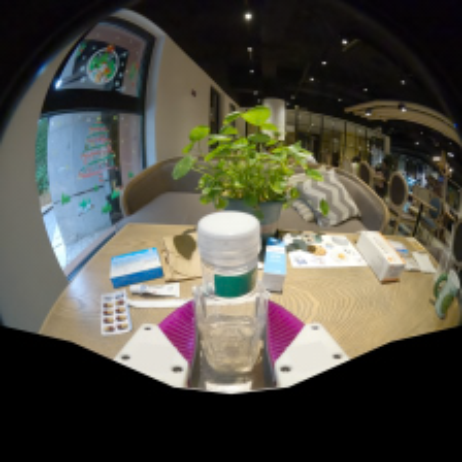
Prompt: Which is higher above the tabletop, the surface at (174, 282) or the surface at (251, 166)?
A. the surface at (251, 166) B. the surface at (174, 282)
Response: A.

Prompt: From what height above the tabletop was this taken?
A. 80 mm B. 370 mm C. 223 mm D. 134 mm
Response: C.

